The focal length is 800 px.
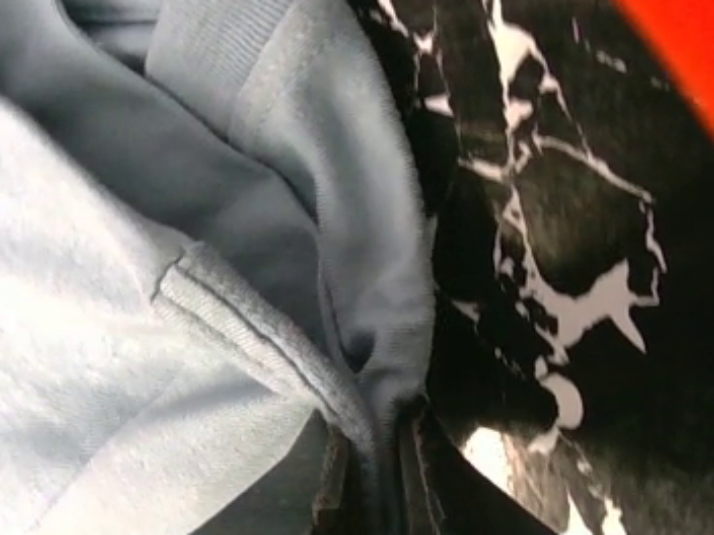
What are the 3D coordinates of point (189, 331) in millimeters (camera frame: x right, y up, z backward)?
(-33, -13, -160)

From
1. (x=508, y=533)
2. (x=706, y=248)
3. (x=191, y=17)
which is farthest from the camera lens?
(x=191, y=17)

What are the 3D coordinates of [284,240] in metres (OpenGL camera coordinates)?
(-0.013, 0.005, -0.149)

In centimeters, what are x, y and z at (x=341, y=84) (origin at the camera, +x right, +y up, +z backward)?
(-0.2, 3.1, -13.5)

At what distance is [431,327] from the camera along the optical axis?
0.449 ft

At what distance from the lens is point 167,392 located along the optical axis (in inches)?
6.85

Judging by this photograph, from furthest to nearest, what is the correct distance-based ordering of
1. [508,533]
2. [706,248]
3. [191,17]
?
[191,17]
[706,248]
[508,533]

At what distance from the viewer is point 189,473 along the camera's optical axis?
0.172 metres

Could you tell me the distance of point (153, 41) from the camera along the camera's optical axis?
0.151 meters

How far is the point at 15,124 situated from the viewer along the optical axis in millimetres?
169

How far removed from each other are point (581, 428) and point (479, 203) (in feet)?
0.144

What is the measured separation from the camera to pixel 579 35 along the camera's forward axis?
0.122 m

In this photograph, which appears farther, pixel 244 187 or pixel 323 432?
pixel 244 187

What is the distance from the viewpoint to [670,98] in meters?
0.117

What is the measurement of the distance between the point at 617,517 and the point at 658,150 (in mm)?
66

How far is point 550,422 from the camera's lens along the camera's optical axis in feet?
0.465

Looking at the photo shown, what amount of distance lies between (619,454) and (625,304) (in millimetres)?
28

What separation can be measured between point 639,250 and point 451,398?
1.86 inches

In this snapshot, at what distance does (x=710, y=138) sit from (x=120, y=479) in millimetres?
144

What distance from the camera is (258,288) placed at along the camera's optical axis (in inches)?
5.95

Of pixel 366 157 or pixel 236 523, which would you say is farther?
pixel 366 157

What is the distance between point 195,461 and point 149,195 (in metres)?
0.057

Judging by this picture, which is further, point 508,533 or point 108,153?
point 108,153
